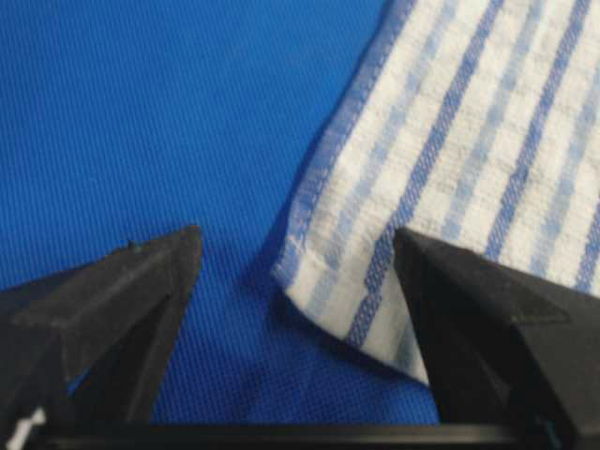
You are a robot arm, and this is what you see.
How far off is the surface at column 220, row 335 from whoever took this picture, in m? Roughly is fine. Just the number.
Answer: 0.16
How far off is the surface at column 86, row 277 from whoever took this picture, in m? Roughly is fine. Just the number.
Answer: 0.12
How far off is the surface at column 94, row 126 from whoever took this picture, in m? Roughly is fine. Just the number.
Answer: 0.17
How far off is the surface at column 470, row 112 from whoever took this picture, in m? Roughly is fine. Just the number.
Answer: 0.18
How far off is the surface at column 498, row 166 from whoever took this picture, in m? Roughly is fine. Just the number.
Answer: 0.17
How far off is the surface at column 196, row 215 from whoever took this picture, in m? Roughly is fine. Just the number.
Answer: 0.16
